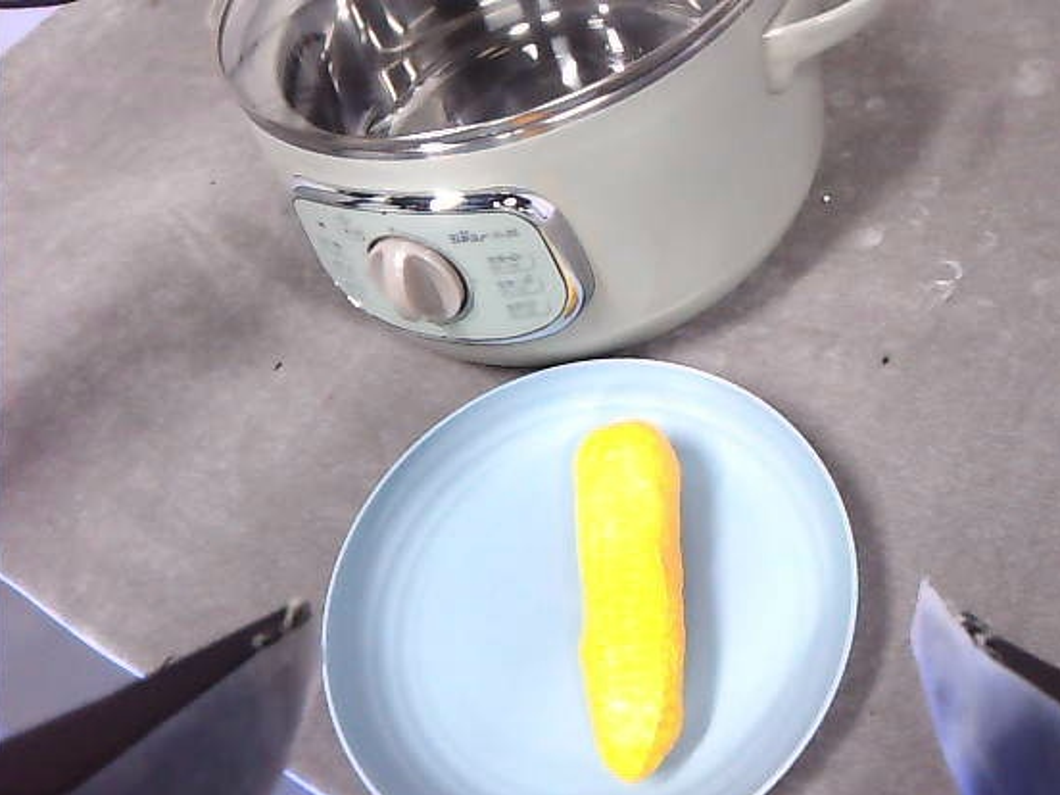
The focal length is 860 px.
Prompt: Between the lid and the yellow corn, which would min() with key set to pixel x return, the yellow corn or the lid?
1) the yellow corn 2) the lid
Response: 2)

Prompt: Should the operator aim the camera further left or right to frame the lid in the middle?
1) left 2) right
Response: 1)

